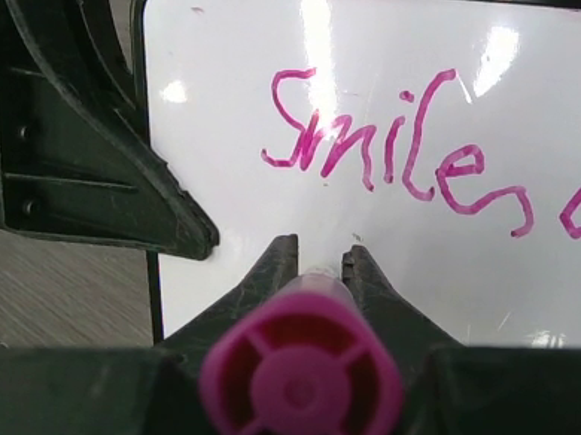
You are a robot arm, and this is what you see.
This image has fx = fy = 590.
(1) How far off is the spot at (543, 225) from whoever took this picture? Reply in plain English.
Solution: Its depth is about 15.9 cm.
(2) Could you estimate how far the spot at (267, 55) is from the camera? Reply in plain English.
Solution: It's about 18.4 cm away.
(3) How far is the spot at (267, 55) to the spot at (543, 225)? Reply in plain English.
Solution: They're about 9.8 cm apart.
(4) Give the depth of the spot at (137, 362) relative to the camera. Reply in plain English.
Solution: 3.8 cm from the camera.
